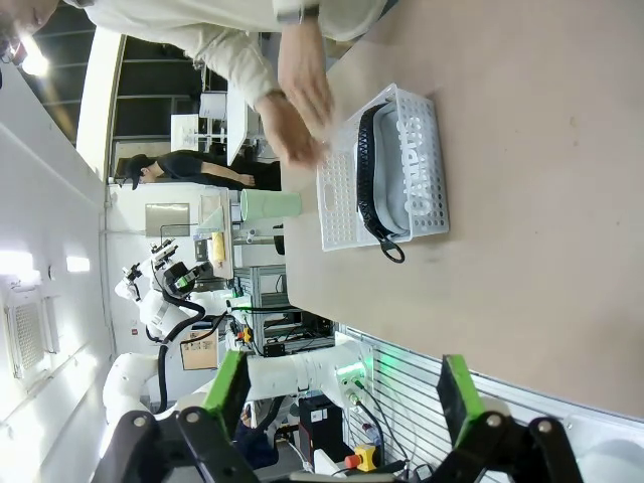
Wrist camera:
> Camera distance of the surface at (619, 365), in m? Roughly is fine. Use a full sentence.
From the lens, the surface at (619, 365) is about 0.23 m away.
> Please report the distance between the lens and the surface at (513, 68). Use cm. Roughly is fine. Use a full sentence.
The estimated depth of the surface at (513, 68) from the camera is 31 cm.
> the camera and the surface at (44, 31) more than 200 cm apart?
yep
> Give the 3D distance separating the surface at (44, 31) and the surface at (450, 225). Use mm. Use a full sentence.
The distance of the surface at (44, 31) from the surface at (450, 225) is about 5333 mm.
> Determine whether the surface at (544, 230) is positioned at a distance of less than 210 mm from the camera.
nope
